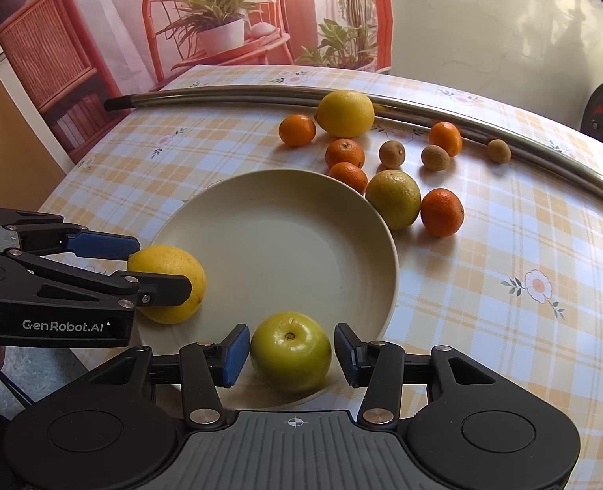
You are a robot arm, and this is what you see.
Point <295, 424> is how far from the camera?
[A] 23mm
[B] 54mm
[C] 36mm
[B]
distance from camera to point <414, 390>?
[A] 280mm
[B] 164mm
[B]
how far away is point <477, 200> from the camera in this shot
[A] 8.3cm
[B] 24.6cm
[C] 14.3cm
[B]
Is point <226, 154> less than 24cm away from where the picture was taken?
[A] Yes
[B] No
[B]
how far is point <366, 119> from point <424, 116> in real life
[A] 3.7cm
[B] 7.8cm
[B]
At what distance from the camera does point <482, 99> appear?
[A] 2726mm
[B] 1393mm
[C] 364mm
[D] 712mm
[C]
